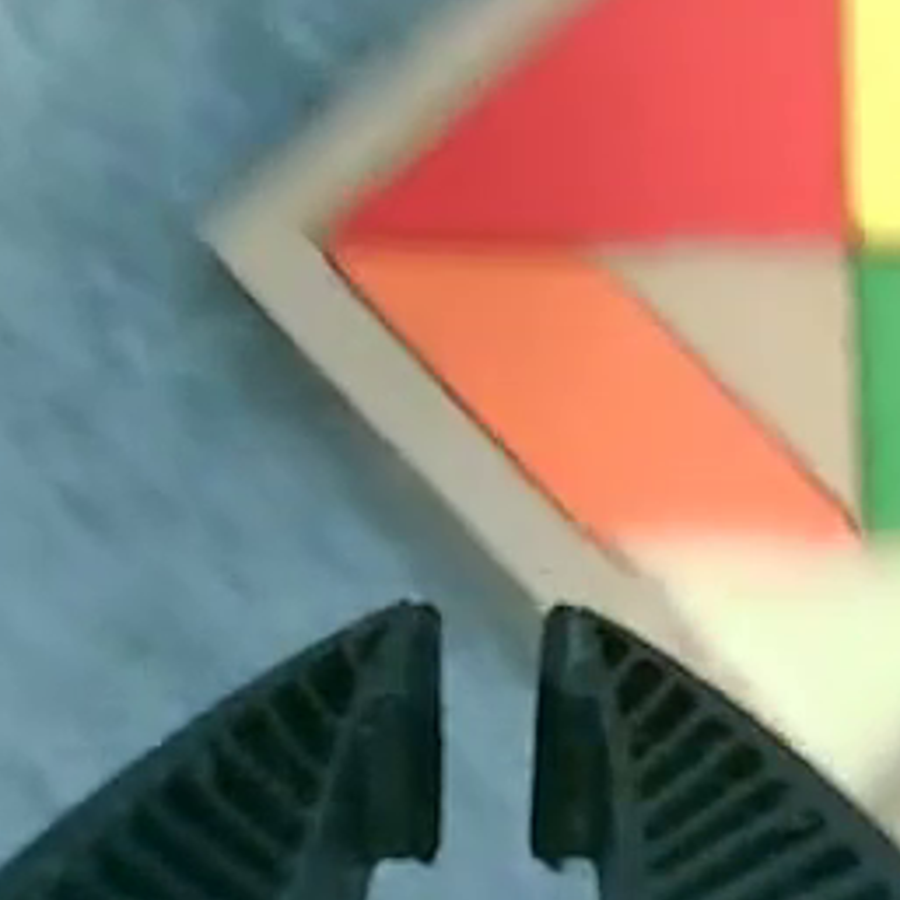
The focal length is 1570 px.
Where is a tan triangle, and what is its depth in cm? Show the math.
Location: (765, 316)
Edge pixels: (729, 387), (847, 272)
Size in pixels = sqrt((847 - 729)**2 + (387 - 272)**2) = 165 px
True size ~ 2.2 cm
Distance from the camera = focal length * true size / size in pixels = 1570 * 2.2 / 165 = 20.9 cm
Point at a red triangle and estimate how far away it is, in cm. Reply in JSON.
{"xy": [674, 110], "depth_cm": 20.6}
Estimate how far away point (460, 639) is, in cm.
20.2
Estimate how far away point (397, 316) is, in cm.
20.1
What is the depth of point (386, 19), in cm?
21.8
